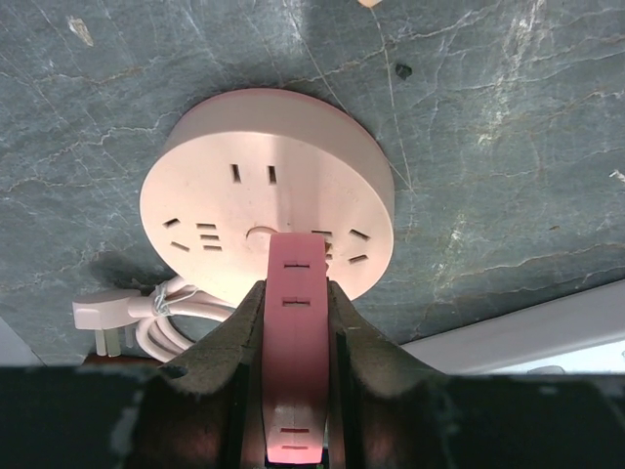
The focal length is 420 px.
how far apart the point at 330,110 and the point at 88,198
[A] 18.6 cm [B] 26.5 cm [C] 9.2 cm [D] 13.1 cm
D
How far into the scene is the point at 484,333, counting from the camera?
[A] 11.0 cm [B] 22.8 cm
B
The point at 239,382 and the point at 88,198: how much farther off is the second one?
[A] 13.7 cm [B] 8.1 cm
A
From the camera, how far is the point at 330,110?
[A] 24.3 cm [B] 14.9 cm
B
